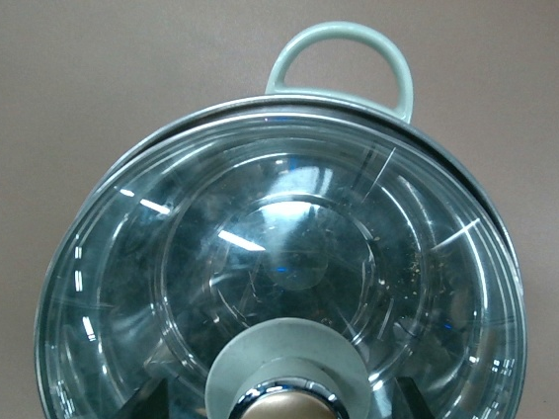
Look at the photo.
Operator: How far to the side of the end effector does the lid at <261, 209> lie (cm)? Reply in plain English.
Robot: Taken left-right from the claw, the lid at <261, 209> is located 0.9 centimeters left.
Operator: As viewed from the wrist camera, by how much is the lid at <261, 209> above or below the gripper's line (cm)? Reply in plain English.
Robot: To line the gripper up with the lid at <261, 209> in its own frame, it must move 7.5 centimeters up.
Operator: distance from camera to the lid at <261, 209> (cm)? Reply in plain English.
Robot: The picture puts the lid at <261, 209> at a depth of 16.7 centimeters.
